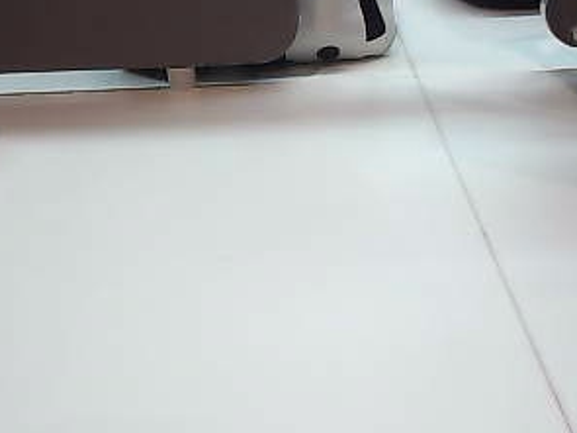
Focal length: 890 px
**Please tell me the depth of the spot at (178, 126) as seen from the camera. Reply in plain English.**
The distance from the camera to the spot at (178, 126) is 27.0 in.

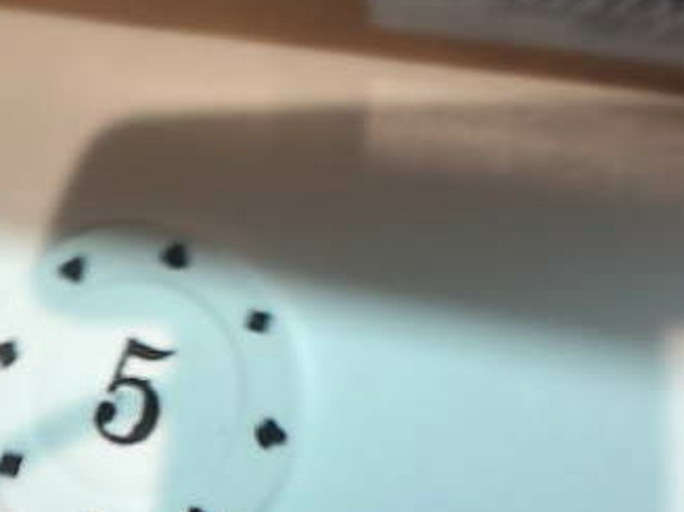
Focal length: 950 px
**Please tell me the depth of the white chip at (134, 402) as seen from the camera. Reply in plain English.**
The distance from the camera to the white chip at (134, 402) is 4.3 in.

